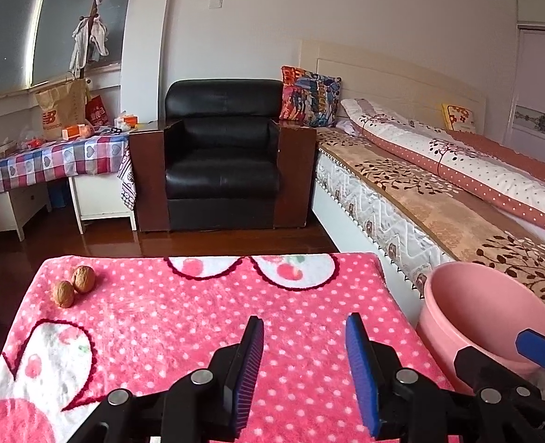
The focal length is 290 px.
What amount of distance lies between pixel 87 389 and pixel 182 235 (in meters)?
1.302

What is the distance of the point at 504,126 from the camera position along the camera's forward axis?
2142mm

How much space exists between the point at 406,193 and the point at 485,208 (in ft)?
0.800

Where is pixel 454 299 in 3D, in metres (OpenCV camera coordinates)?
(0.295, 0.124, 0.388)

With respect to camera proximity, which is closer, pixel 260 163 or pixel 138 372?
pixel 138 372

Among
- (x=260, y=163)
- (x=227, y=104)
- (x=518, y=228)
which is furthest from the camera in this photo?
(x=227, y=104)

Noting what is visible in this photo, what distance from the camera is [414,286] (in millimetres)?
675

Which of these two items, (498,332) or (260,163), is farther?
(260,163)

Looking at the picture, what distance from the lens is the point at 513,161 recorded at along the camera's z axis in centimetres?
117.6

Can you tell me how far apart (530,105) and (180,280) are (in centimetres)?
332.0

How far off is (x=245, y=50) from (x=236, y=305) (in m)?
1.880

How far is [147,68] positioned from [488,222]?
2009 millimetres

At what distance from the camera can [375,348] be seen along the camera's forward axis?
0.091 meters

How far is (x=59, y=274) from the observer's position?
0.334 meters

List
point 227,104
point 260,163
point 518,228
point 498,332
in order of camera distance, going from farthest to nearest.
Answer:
point 227,104, point 260,163, point 518,228, point 498,332

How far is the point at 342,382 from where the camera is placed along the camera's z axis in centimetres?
23.9

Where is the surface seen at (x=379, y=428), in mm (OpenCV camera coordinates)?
(27, 55, 58)

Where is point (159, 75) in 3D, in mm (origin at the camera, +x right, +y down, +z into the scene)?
(-776, -983, 1650)

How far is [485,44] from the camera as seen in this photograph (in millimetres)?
1769

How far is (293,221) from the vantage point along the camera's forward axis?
1528mm

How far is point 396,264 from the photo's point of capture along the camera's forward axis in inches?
29.88

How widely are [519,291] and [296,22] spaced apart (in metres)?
2.027

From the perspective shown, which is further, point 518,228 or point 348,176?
point 348,176
